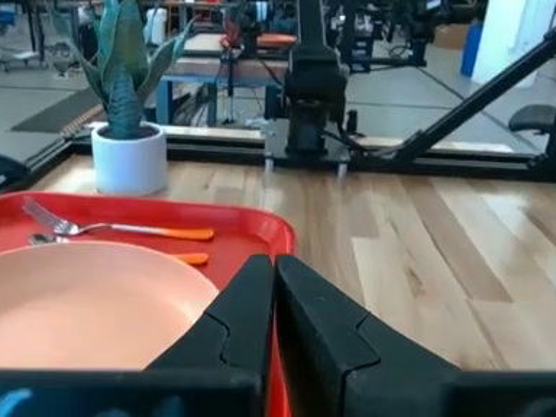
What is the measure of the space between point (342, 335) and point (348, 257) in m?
0.42

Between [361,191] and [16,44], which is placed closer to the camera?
[361,191]

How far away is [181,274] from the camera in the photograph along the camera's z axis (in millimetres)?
377

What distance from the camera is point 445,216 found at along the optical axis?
588 mm

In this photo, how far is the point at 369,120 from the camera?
12.349 feet

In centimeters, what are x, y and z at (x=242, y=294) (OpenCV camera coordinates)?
(-0.6, 1.5, 8.2)

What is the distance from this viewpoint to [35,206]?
504 millimetres

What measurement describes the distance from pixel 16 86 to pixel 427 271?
18.540 feet

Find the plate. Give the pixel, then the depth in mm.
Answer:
[0,322], 346 mm

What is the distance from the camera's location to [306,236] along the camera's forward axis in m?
0.52

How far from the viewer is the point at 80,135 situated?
730mm

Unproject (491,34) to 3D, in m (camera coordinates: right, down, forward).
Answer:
(2.048, -1.687, 4.657)

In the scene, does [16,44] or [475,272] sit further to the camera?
[16,44]

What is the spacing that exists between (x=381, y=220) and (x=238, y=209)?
0.17m

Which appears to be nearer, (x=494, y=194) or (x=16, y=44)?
(x=494, y=194)

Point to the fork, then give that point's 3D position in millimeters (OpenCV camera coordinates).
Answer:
[107,229], at (-188, 23, 502)

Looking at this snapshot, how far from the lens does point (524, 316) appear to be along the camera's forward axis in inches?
16.48

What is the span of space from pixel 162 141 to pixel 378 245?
29.7 cm

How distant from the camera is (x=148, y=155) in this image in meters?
0.57
